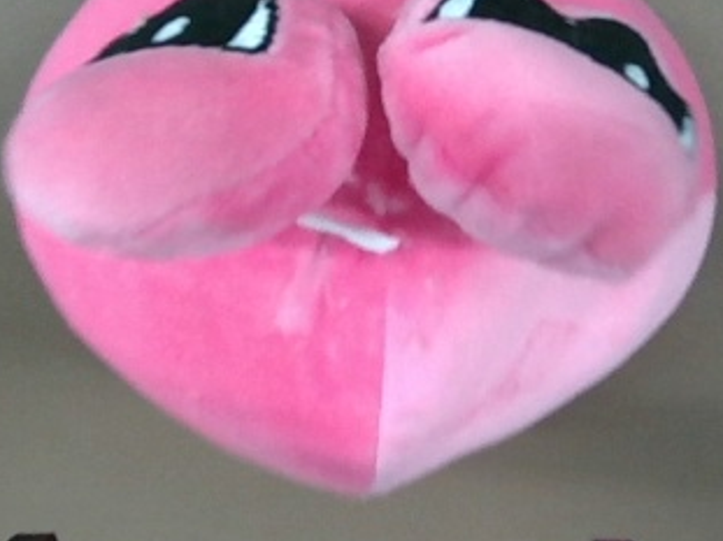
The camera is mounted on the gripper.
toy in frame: yes
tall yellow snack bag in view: no
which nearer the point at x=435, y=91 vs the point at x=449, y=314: the point at x=435, y=91
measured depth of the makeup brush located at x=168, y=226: no makeup brush in view
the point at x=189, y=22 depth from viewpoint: 0.142 m
